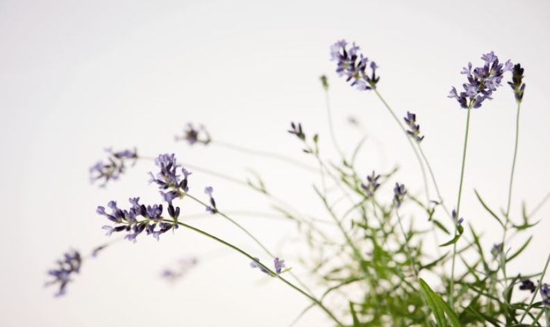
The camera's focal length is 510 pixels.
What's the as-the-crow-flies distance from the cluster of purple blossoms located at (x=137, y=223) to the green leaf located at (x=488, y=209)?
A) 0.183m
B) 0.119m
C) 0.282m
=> A)
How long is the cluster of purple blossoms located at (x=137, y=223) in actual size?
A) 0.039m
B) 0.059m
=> A)
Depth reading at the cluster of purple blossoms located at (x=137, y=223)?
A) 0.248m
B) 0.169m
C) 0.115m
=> A)
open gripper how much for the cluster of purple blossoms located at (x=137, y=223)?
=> 0.022m
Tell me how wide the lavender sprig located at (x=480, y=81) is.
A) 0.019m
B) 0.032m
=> A)
